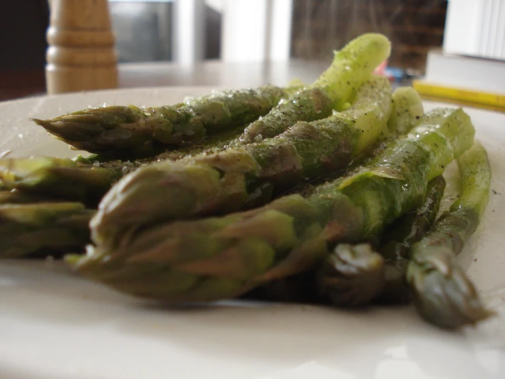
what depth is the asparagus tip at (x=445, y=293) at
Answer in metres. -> 0.170 m.
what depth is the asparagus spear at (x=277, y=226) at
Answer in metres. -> 0.181 m.
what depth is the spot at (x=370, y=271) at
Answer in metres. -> 0.176 m.
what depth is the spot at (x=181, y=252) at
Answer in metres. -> 0.168 m.
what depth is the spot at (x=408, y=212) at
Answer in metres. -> 0.222 m.
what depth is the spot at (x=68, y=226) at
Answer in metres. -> 0.187 m.
